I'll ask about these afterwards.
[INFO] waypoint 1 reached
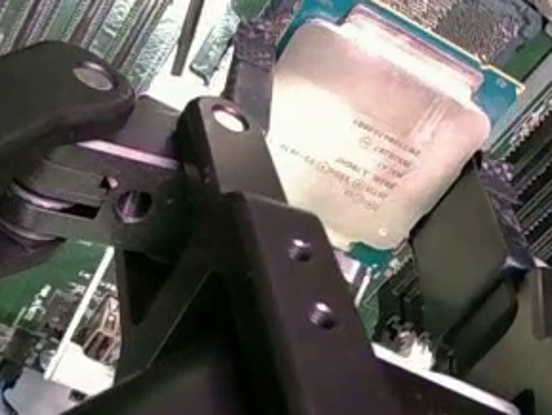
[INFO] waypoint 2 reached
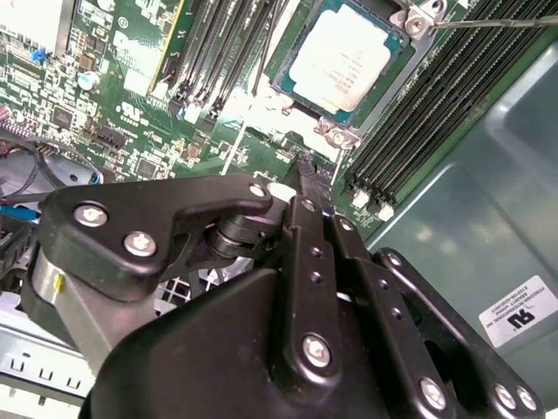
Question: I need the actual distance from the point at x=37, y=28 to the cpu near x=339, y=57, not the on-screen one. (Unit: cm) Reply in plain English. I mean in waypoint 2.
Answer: The distance from the point at x=37, y=28 to the cpu near x=339, y=57 is 16.0 cm.

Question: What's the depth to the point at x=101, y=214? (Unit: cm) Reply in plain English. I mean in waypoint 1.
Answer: Relative to the camera, the point at x=101, y=214 sits at a depth of 10.5 cm.

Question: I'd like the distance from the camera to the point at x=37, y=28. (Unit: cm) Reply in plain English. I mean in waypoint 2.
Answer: The estimated depth of the point at x=37, y=28 from the camera is 18.1 cm.

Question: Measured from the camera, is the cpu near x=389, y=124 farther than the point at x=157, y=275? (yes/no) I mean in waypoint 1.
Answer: Yes.

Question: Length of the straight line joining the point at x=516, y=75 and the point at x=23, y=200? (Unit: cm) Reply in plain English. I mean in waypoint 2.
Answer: The actual distance between the point at x=516, y=75 and the point at x=23, y=200 is close to 31.0 cm.

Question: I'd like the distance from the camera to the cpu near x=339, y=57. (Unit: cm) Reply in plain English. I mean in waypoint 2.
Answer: The cpu near x=339, y=57 is at a depth of 18.0 cm.

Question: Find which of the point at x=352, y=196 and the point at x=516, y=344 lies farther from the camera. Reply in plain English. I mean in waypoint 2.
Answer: When the point at x=352, y=196 and the point at x=516, y=344 are compared by camera distance, the farther is the point at x=352, y=196.

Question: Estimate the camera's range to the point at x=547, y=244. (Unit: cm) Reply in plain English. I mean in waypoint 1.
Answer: The distance between the lens and the point at x=547, y=244 is 19.6 cm.

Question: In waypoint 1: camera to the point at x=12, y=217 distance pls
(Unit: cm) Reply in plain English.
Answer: The depth of the point at x=12, y=217 is 10.0 cm.

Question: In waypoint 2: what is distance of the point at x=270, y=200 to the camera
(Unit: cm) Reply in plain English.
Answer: From the lens, the point at x=270, y=200 is about 11.9 cm away.

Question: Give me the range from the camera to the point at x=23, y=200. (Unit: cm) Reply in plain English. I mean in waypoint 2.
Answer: The z-distance from the camera to the point at x=23, y=200 is 22.7 cm.

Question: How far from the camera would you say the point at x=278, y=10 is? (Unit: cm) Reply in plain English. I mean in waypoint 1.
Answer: The distance from the camera to the point at x=278, y=10 is 16.1 cm.

